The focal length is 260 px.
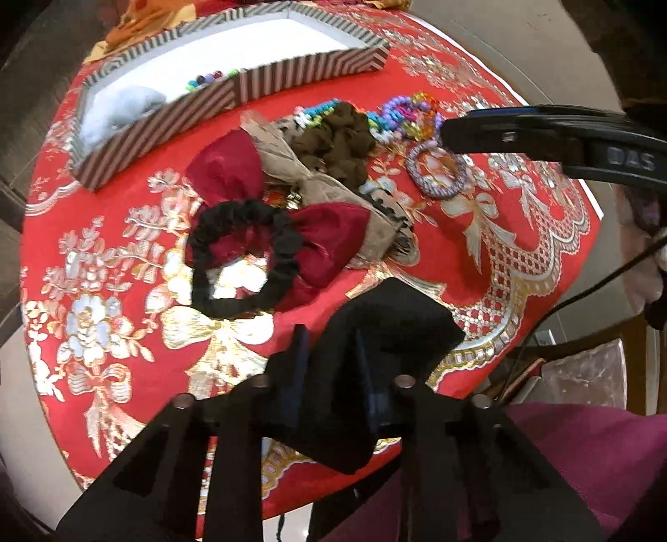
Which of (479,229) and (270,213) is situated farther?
(479,229)

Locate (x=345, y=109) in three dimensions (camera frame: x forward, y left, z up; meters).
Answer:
(0.160, -0.011, 0.119)

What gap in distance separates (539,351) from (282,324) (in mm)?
782

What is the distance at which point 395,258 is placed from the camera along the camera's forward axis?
0.158 metres

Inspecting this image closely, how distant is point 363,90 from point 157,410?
0.311 m

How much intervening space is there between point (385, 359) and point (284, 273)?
0.059 m

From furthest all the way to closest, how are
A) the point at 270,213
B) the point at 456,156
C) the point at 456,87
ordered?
the point at 456,87 > the point at 456,156 > the point at 270,213

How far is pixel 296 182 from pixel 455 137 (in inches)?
3.52

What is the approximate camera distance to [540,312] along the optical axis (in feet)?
0.536

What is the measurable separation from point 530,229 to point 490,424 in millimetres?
218

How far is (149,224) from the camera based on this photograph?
139 mm

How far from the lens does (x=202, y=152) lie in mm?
124

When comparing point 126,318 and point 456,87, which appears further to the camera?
point 456,87

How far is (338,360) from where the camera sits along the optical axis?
114 mm

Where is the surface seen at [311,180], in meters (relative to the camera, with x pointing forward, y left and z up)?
(0.136, 0.010, 0.051)

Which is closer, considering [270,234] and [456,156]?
[270,234]

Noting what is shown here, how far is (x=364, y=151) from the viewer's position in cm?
16.4

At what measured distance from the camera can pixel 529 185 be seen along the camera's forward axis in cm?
21.3

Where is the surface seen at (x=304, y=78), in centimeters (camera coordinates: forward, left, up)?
(18.7, 2.3, 17.9)

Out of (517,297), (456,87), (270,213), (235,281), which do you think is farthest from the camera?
(456,87)

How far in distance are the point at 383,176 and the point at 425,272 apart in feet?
0.249

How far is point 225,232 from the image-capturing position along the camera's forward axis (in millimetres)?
124

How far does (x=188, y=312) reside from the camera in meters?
0.130
